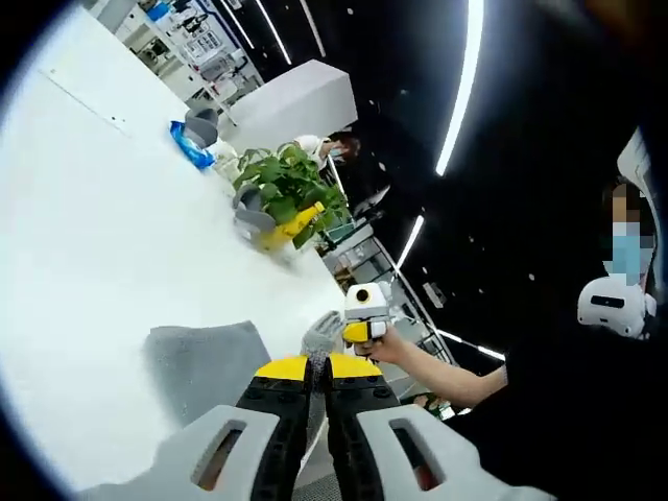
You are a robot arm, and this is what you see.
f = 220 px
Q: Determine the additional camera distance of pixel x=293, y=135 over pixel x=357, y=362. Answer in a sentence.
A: How much farther pixel x=293, y=135 is than pixel x=357, y=362 from the camera: 3.07m.
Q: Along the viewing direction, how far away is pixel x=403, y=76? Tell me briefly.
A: Pixel x=403, y=76 lies at roughly 1.98m from the camera.
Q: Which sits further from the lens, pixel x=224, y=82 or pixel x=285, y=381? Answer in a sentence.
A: Of pixel x=285, y=381 and pixel x=224, y=82, the more remote from the camera is pixel x=224, y=82.
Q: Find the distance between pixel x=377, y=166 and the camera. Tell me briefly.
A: The photo places pixel x=377, y=166 at a depth of 4.31m.
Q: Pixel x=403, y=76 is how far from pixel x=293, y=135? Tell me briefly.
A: Going straight from pixel x=293, y=135 to pixel x=403, y=76 covers 1.93m.
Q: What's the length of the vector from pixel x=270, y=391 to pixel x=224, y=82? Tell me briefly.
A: Measured point to point, pixel x=270, y=391 and pixel x=224, y=82 are 3.57m apart.
